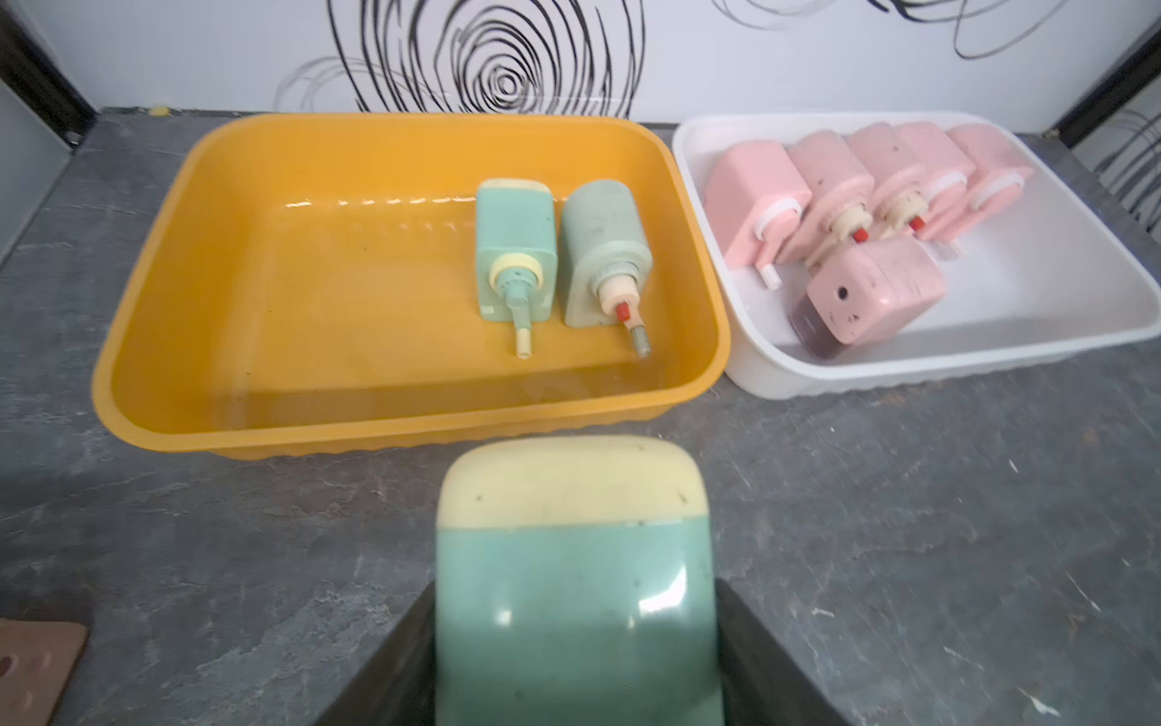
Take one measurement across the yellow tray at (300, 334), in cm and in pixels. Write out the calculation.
Actual size ≈ 35.3 cm
Edges: (123, 297), (706, 253)
Apparent size = √((706 − 123)² + (297 − 253)²) = 585 px
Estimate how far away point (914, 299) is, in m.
0.276
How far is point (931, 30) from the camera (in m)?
0.453
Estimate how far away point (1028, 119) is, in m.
0.549
